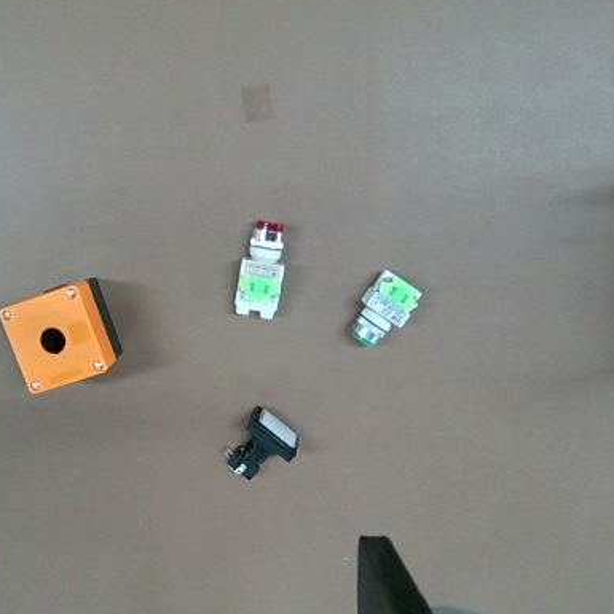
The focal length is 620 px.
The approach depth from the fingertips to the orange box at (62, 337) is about 36 centimeters.
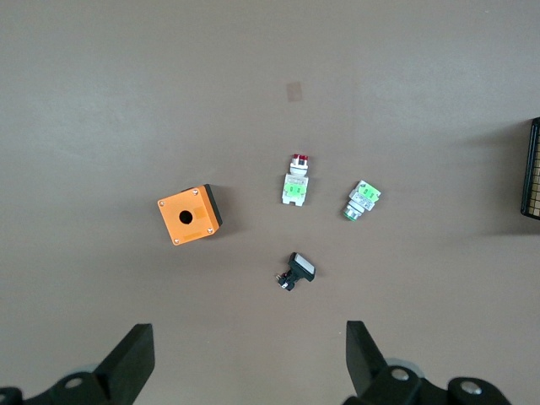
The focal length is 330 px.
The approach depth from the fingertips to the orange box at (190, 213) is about 36 centimeters.
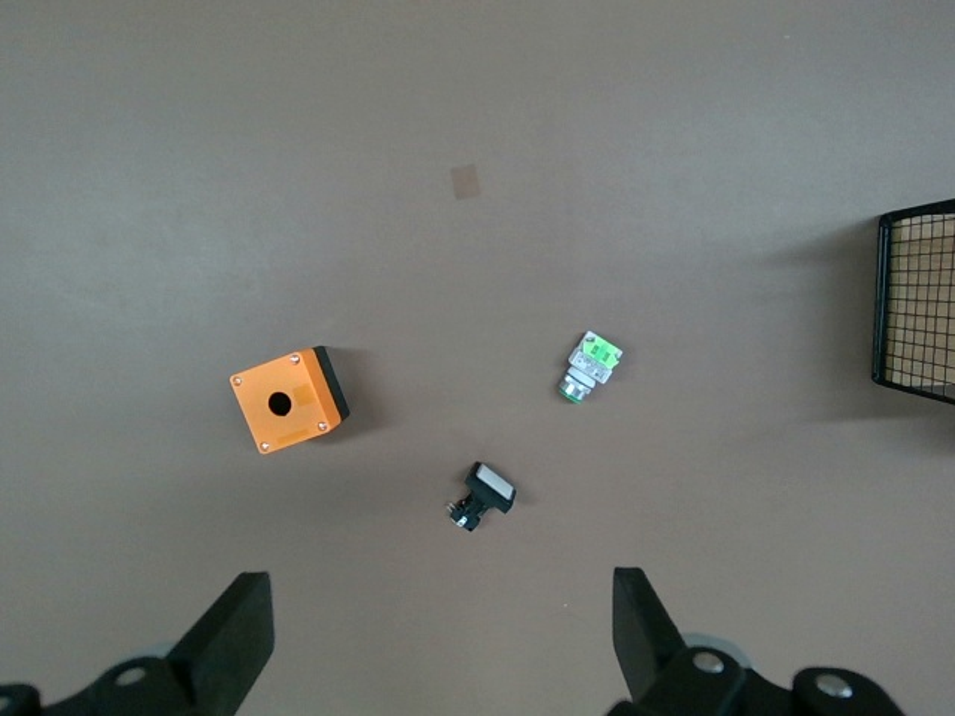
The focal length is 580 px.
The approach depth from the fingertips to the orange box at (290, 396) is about 35 centimeters.
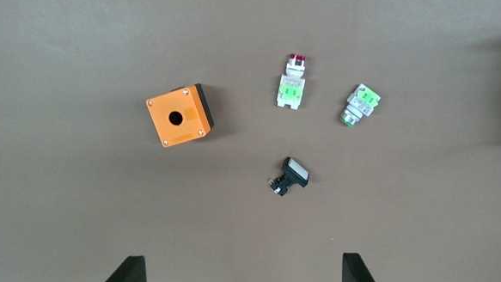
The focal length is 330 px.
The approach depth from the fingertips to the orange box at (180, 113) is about 34 centimeters.
